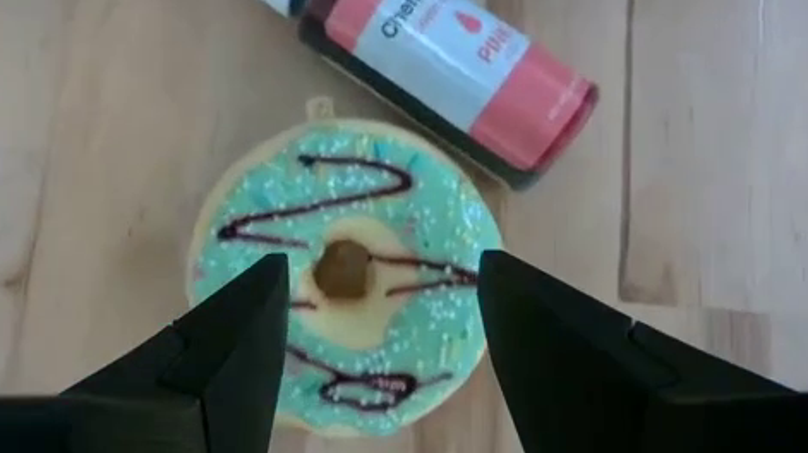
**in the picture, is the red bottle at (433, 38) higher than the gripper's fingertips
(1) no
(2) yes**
(2)

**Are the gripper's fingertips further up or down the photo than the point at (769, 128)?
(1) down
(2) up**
(1)

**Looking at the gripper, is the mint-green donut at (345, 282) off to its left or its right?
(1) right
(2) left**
(2)

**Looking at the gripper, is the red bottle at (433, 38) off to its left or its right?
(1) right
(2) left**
(1)

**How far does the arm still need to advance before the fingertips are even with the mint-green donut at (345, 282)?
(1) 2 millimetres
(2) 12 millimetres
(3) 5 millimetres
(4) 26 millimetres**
(4)

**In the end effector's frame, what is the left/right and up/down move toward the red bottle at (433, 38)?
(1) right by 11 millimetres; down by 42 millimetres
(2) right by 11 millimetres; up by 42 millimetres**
(2)

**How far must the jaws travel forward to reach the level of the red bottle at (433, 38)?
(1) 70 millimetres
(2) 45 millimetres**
(2)

